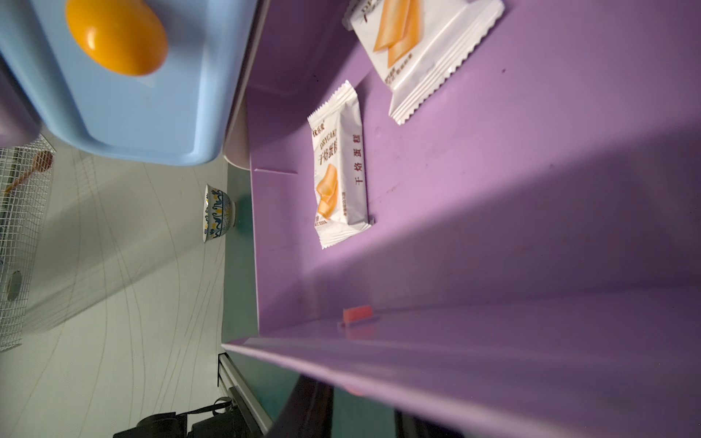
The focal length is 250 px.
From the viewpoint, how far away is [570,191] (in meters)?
0.07

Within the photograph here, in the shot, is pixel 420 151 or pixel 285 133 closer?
pixel 420 151

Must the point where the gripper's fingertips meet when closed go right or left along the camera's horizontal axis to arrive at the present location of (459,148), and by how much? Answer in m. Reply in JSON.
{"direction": "right", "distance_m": 0.037}

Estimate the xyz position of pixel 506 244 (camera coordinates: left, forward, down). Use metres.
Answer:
(-0.052, 0.083, 0.008)

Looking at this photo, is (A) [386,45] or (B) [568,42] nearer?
(B) [568,42]

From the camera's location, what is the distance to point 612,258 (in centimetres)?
6.3

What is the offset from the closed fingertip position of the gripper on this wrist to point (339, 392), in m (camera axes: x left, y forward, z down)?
(0.014, 0.072, 0.060)

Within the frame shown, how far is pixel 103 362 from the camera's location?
0.50 meters

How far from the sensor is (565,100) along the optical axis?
0.231ft

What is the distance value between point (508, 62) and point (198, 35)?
11.5 centimetres

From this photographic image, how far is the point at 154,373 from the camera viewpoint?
1.775ft

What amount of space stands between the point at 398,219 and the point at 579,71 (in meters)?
0.08

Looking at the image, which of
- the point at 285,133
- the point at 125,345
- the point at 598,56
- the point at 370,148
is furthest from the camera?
the point at 125,345

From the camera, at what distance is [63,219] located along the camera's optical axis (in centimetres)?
49.0

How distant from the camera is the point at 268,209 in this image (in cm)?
18.5

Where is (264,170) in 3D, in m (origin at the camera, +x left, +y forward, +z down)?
(0.067, 0.188, -0.034)

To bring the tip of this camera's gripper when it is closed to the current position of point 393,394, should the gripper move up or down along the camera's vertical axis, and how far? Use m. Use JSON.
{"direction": "up", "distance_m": 0.018}

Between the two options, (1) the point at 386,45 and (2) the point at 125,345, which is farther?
(2) the point at 125,345

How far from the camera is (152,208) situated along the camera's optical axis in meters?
0.56

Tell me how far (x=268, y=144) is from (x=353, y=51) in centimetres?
8.9

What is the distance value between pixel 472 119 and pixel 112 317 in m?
0.73

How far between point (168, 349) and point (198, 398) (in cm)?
13.4

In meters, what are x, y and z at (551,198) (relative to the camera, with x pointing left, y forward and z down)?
(-0.059, 0.072, -0.005)

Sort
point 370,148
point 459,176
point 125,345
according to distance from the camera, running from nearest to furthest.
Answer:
point 459,176, point 370,148, point 125,345

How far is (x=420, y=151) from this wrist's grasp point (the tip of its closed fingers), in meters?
0.09

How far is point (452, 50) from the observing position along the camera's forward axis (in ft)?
0.32
